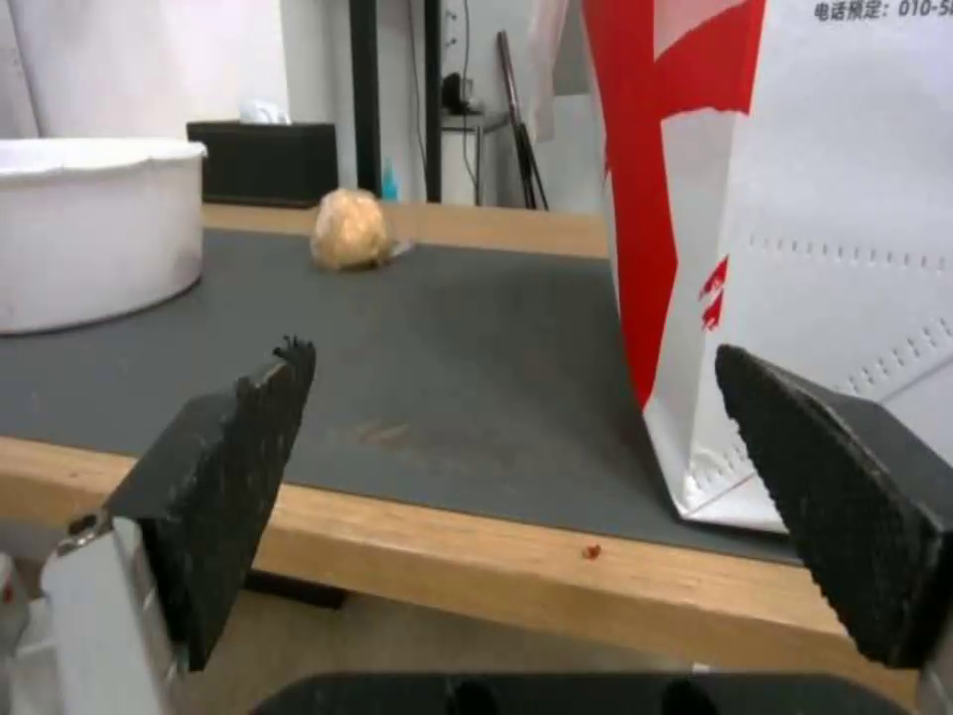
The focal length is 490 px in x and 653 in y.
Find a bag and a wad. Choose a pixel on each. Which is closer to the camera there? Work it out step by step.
Bag: at (793, 247), depth ~ 19.3 cm
Wad: at (349, 228), depth ~ 49.3 cm
Depths: 19.3 < 49.3
Answer: bag
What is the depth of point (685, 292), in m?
0.216
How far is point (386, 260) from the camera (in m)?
0.540
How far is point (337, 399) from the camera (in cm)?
31.0
